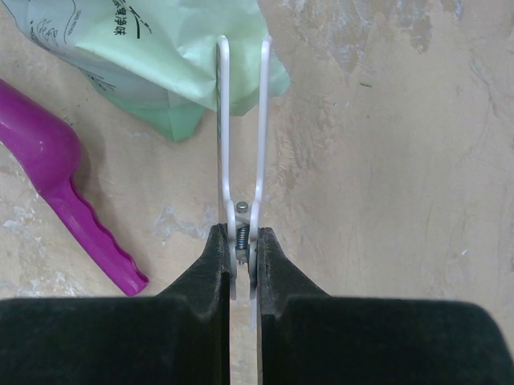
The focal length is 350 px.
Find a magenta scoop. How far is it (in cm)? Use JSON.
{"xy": [38, 136], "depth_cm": 25.2}
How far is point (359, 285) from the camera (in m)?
0.360
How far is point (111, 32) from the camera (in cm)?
13.7
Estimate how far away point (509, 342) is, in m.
0.395
